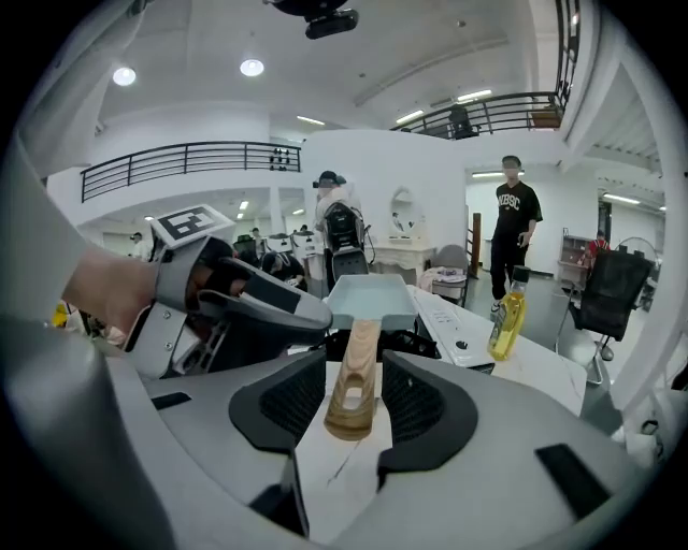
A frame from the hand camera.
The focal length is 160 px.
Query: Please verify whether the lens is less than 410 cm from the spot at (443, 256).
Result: Yep
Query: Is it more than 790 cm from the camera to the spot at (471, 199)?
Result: Nope
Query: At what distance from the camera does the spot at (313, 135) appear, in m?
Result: Roughly 3.259 m.
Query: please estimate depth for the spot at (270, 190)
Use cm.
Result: 383.0 cm from the camera.
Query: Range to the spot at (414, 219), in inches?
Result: 81.3 in from the camera.
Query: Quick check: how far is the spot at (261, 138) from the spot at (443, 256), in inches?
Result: Close to 208.6 in.
